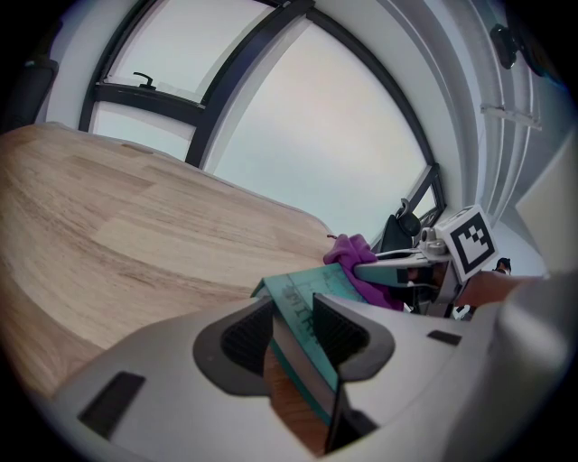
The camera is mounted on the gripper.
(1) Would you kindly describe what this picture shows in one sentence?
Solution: A gripper with black fingers is positioned around a teal book-like object by a wooden tabletop, with a purple cloth, a device bearing a black-and-white marker and large windows beyond.
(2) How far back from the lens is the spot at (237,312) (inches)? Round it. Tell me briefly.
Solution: Estimated at 3 in.
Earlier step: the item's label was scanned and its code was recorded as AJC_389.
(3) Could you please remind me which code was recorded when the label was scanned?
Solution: AJC_389
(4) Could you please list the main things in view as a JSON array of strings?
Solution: ["wooden tabletop", "windows with dark frames", "gripper with black fingers", "teal book-like object", "purple cloth", "black-and-white square marker"]
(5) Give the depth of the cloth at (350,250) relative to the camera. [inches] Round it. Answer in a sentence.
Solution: I'd say 8 in.
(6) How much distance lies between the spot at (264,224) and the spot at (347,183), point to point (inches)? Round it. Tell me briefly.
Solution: roughly 32 in
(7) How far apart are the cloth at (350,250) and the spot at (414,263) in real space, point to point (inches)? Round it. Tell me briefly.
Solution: Approximately 3 in.
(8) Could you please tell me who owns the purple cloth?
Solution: I can't tell from the photo.
